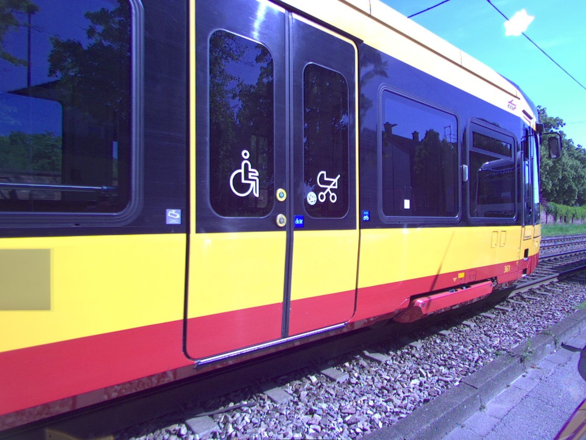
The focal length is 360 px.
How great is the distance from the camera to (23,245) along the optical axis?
172 cm

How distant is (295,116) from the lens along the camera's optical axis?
2.61 meters

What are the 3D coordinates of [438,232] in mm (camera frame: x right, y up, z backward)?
(1587, -127, -3908)

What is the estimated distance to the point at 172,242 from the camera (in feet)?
7.08

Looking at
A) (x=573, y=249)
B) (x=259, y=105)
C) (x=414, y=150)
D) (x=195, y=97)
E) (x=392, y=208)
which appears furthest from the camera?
(x=573, y=249)

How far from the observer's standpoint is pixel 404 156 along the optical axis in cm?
369

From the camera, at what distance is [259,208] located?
2423 millimetres

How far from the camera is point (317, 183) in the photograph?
338cm

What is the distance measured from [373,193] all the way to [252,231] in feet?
14.6

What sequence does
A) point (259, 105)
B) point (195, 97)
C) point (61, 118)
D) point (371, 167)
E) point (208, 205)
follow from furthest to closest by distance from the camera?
point (371, 167) → point (259, 105) → point (208, 205) → point (195, 97) → point (61, 118)

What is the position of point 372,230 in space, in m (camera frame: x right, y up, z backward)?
(0.72, -0.09, -3.25)

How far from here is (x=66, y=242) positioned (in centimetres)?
183

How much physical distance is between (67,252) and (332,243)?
5.94ft

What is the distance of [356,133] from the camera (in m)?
6.35

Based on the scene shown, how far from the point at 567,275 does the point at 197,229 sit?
32.3ft

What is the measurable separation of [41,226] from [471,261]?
434 cm

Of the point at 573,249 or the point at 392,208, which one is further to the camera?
the point at 573,249

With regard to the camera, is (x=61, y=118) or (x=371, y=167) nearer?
(x=61, y=118)

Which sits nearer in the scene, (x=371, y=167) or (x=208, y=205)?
(x=208, y=205)

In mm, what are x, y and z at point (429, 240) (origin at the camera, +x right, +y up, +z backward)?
(1451, -206, -3795)

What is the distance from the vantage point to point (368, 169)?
21.7 ft

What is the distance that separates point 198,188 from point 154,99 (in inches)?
21.3

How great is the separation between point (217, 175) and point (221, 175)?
3 centimetres
